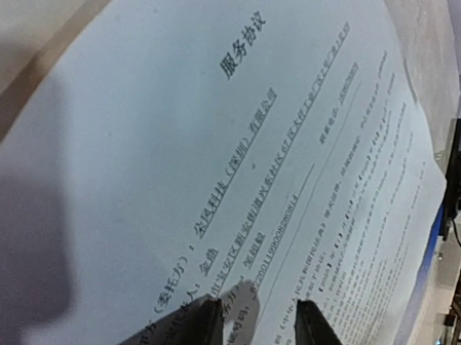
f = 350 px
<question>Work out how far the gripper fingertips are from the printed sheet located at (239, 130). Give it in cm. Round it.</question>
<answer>5</answer>
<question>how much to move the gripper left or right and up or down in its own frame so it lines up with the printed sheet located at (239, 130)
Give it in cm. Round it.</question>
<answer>left: 1, then up: 5</answer>
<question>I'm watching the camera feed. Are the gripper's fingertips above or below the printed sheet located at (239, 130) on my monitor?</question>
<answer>below</answer>
